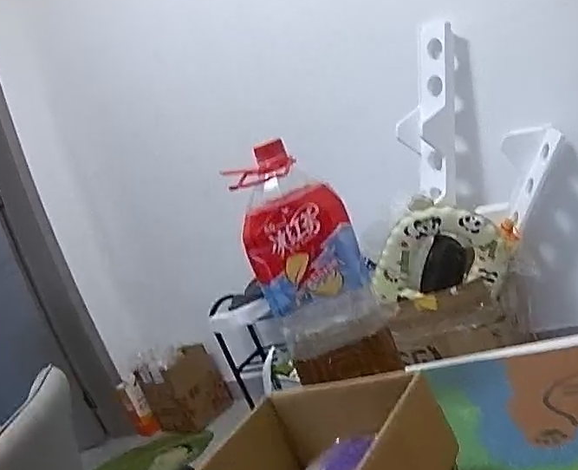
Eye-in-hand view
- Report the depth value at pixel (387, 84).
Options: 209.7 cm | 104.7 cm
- 209.7 cm
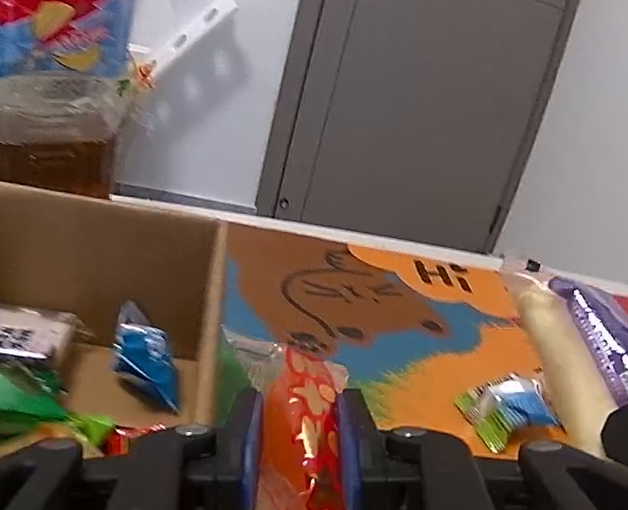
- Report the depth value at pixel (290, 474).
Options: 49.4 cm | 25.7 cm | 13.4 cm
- 13.4 cm
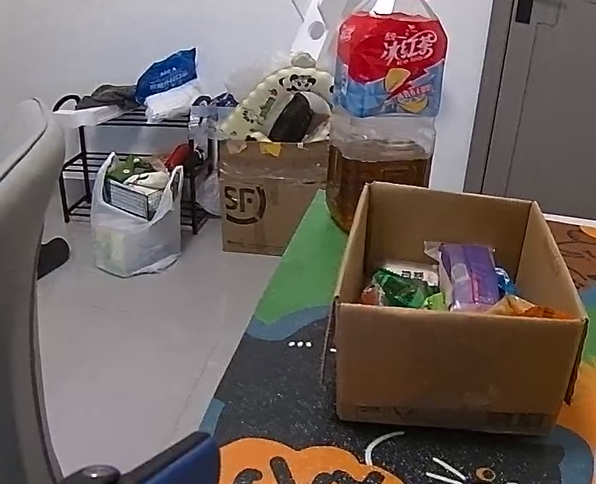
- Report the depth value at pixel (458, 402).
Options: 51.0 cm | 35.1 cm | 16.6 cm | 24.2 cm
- 35.1 cm
